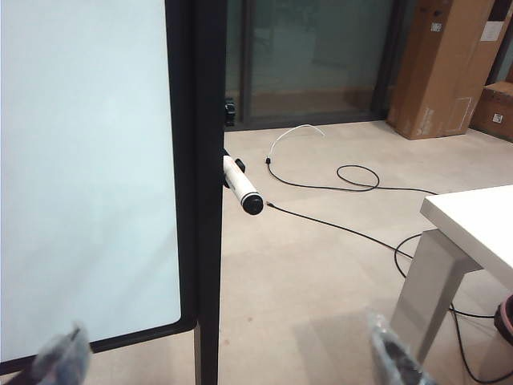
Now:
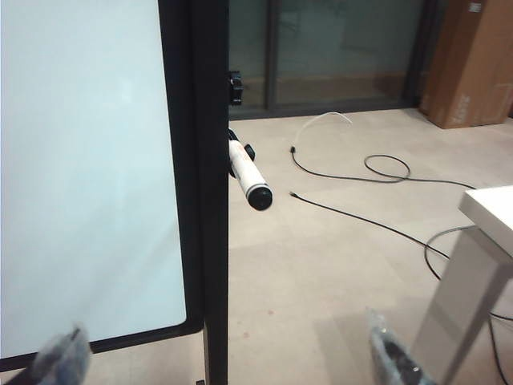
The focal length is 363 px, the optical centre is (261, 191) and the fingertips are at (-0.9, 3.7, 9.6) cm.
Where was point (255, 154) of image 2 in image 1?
[245, 167]
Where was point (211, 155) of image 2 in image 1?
[208, 168]
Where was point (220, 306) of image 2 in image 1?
[212, 305]
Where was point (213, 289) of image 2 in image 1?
[206, 289]
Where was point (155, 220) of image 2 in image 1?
[154, 229]
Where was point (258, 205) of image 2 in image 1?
[252, 211]
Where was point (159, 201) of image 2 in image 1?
[159, 211]
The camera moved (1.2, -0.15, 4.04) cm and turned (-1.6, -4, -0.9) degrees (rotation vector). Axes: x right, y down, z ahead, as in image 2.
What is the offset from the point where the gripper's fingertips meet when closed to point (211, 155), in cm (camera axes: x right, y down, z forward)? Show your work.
Same point in image 1: (208, 168)
Lens distortion: small
Corrected for the turn = (208, 168) rotated by (1.6, 4, 0.9) degrees = (234, 157)
Disparity in x = 234 - 211 = 23 px
Pixels from centre = 234 - 261 = -27 px
Depth = (focal length * move right - pixels from centre * move ahead) / disparity = (363 * 1.2 - (-27) * 4.04) / 23 = (435.6 - (-109.08)) / 23 = 544.68 / 23 = 23.7 cm
Right of the camera = (x - centre x) * depth / focal length = (211 - 261) * 23.7 / 363 = -3.3 cm
Down from the camera = (y - centre y) * depth / focal length = (155 - 191) * 23.7 / 363 = -2.4 cm
From the fingertips = (right, down, depth) - fingertips = (-3.3, -2.4, 23.7) - (-0.9, 3.7, 9.6) = (-2.4, -6.1, 14.1) cm
Is that point where the fingertips would close? no
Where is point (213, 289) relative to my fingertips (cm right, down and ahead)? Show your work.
Same point in image 1: (206, 289)
Lens distortion: small
Corrected for the turn = (206, 289) rotated by (1.6, 4, 0.9) degrees = (231, 277)
Disparity in x = 231 - 213 = 18 px
Pixels from centre = 231 - 261 = -30 px
Depth = (focal length * move right - pixels from centre * move ahead) / disparity = (363 * 1.2 - (-30) * 4.04) / 18 = (435.6 - (-121.2)) / 18 = 556.8 / 18 = 30.9 cm
Right of the camera = (x - centre x) * depth / focal length = (213 - 261) * 30.9 / 363 = -4.1 cm
Down from the camera = (y - centre y) * depth / focal length = (289 - 191) * 30.9 / 363 = 8.3 cm
From the fingertips = (right, down, depth) - fingertips = (-4.1, 8.3, 30.9) - (-0.9, 3.7, 9.6) = (-3.2, 4.6, 21.3) cm
Is that point where the fingertips would close? no
